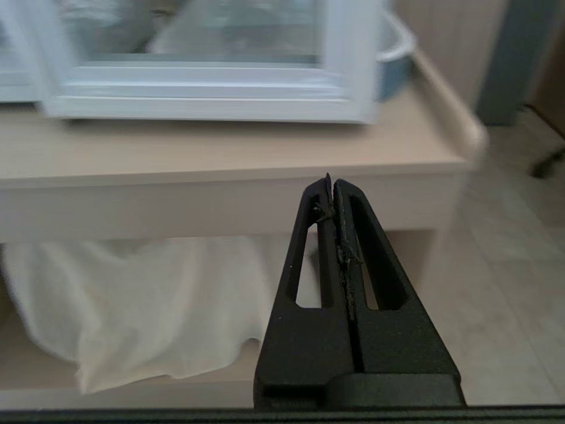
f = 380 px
Who's farther from the camera here, the point at (514, 371) or the point at (557, 60)?
The point at (557, 60)
Tell me if the point at (23, 259) is farther away than the point at (551, 194). Return a boolean.
False
what is distance of the point at (536, 61) to the camera
(Unit: cm)
187.3 cm
What distance separates the point at (514, 371) from the point at (551, 194), in cm?
85.7 cm
Say how far the point at (23, 259) is from the point at (557, 60). (Unit: cm)
234.8 cm
Tell me the distance from the viewpoint to the point at (471, 335). (Unit: cm)
114.7 cm
what is distance between the point at (471, 335) and the point at (536, 61)
(Unit: cm)
152.9 cm
The point at (478, 330) is less than 160 cm from camera, true? Return a boolean.
True
